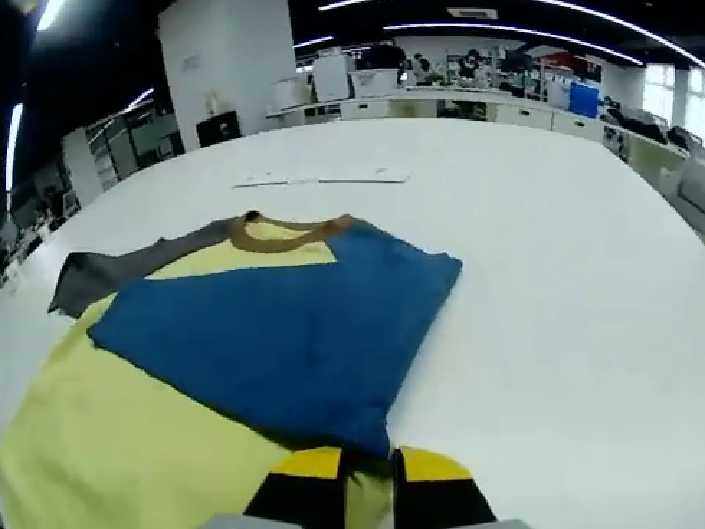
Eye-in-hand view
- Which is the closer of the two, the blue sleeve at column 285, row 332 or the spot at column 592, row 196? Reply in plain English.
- Looks like the blue sleeve at column 285, row 332.
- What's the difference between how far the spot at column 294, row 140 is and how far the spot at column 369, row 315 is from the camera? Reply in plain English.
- By about 59.7cm.
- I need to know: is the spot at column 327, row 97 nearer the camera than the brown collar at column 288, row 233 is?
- no
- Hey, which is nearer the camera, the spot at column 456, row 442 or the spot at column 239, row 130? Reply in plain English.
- That's the spot at column 456, row 442.
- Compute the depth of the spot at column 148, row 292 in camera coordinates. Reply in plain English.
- Around 24.0cm.
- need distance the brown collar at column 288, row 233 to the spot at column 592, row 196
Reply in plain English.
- Close to 38.1cm.
